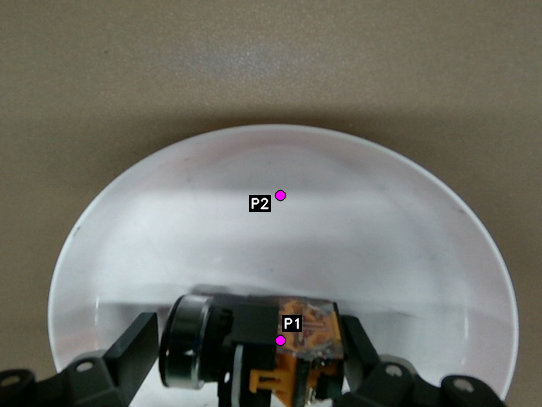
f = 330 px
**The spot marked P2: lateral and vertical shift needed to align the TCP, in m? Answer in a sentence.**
For a straight-on approach to the spot marked P2, shift the end effector 0.013 m right and 0.067 m up.

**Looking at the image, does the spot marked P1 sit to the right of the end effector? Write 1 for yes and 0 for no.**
1

